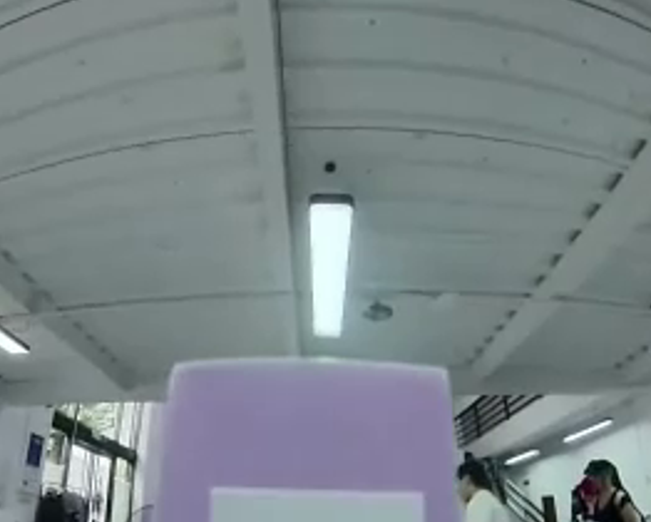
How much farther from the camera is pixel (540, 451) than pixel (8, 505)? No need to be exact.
2.0 meters
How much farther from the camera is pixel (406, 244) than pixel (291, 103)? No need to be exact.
0.7 meters
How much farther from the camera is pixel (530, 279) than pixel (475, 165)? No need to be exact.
0.7 meters
